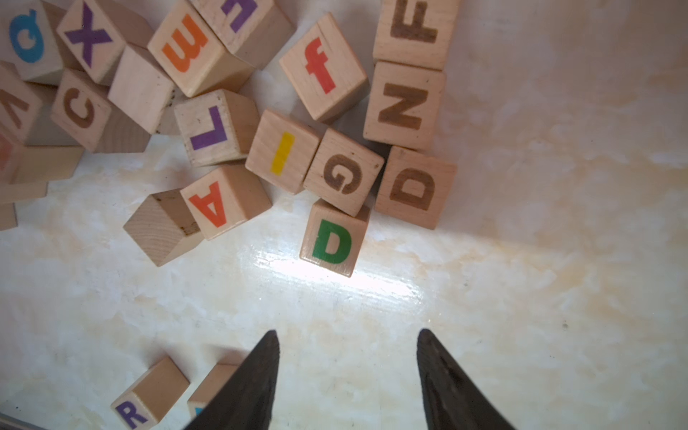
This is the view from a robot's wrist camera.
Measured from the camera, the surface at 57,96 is 0.127 metres away.
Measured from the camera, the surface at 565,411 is 0.153 metres away.
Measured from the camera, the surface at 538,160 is 0.126 metres away.
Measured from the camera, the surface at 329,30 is 0.101 metres away.
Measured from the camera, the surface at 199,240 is 0.161 metres away.
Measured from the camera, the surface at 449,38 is 0.095 metres away.
